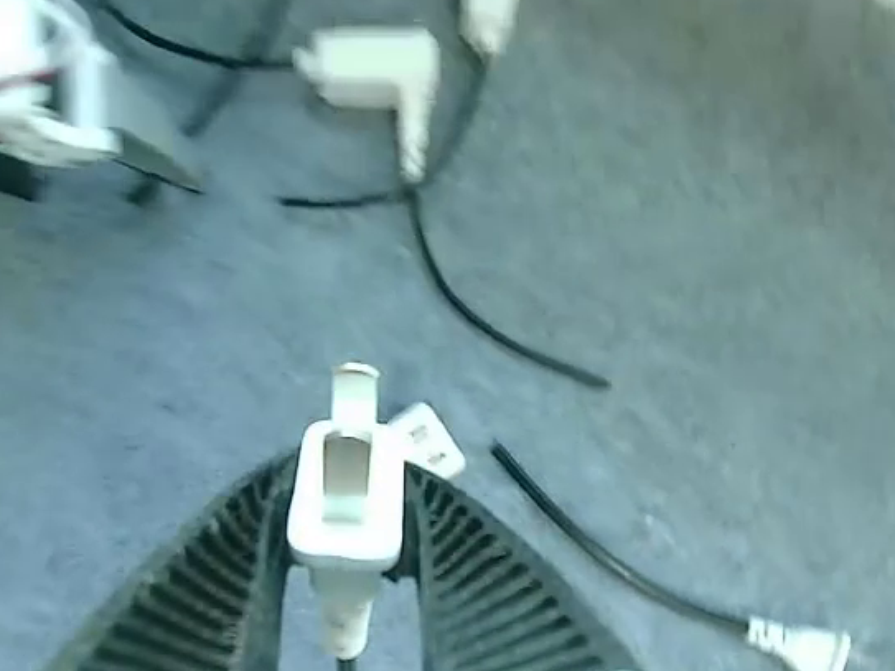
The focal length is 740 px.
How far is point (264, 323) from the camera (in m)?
0.307
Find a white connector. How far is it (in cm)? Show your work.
Position in the image: (360, 66)
Endpoints: (366, 107), (434, 38)
Apparent span = √((434 − 366)² + (107 − 38)²) = 97 px
True span ≈ 4.0 cm
Depth = focal length × true span / apparent span = 740 × 4.0 / 97 = 30.5 cm
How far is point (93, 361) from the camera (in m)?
0.300
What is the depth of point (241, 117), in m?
0.318
